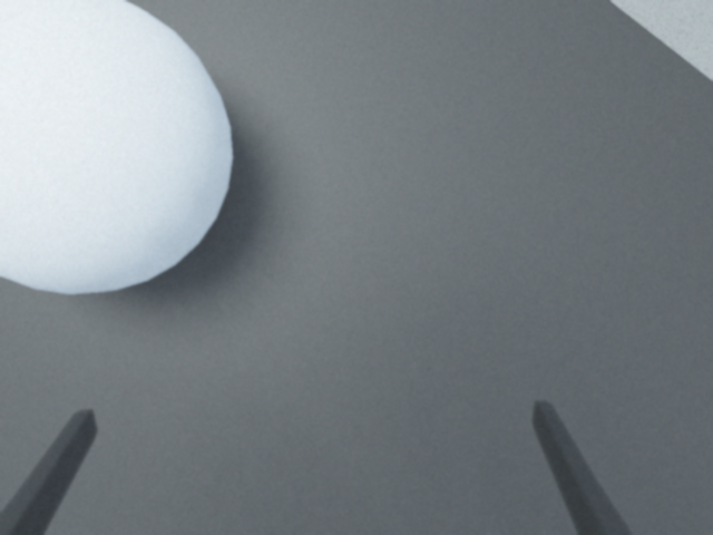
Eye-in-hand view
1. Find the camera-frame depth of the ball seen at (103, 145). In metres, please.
0.095 metres
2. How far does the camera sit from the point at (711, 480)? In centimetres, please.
16.3 centimetres
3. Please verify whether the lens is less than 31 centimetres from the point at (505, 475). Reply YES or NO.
YES
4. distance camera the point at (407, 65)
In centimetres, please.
15.5 centimetres
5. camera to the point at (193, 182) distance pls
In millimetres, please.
108 millimetres
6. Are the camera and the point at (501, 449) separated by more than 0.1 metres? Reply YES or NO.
YES
